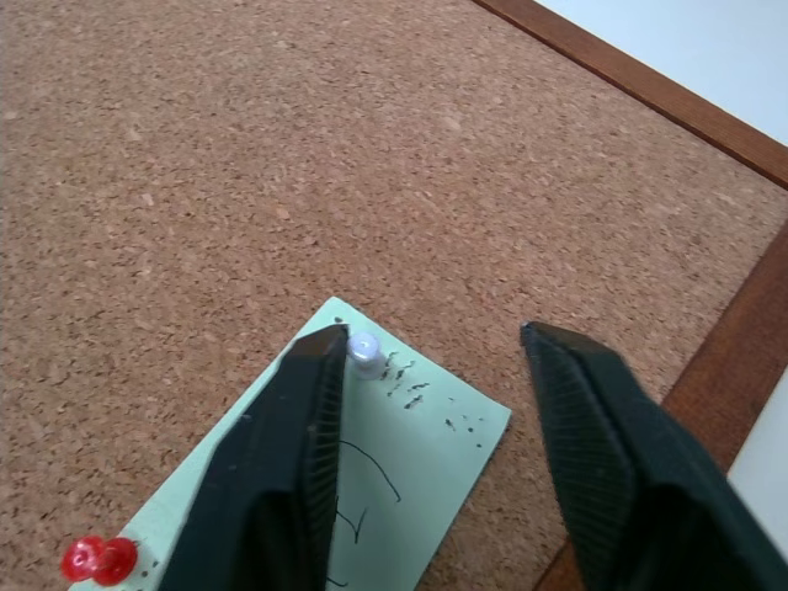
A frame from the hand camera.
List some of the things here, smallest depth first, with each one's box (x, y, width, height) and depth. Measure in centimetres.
- red push pin: [60, 536, 78, 50]; 8.2 cm
- light green paper note: [117, 298, 394, 293]; 10.3 cm
- white push pin: [348, 332, 37, 48]; 10.7 cm
- cork board: [0, 0, 788, 590]; 13.1 cm

